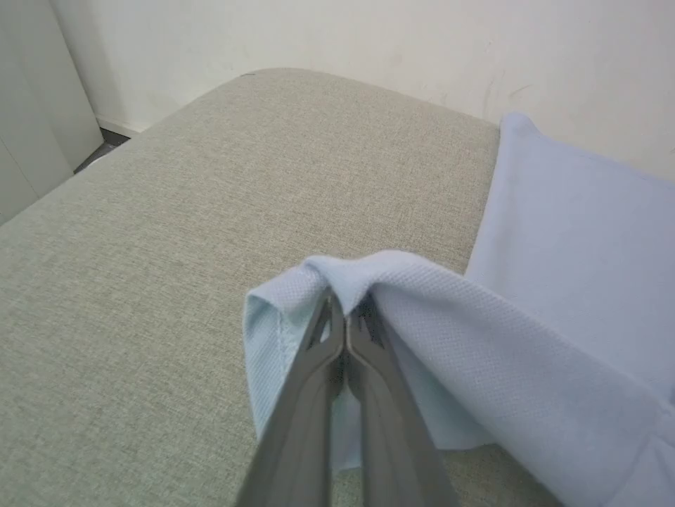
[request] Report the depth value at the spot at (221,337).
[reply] 16.7 centimeters
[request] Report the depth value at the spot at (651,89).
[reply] 39.9 centimeters
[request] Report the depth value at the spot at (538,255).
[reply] 20.6 centimeters
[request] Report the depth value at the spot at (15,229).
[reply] 21.8 centimeters
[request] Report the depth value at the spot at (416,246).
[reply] 20.6 centimeters
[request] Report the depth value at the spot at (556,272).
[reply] 19.8 centimeters
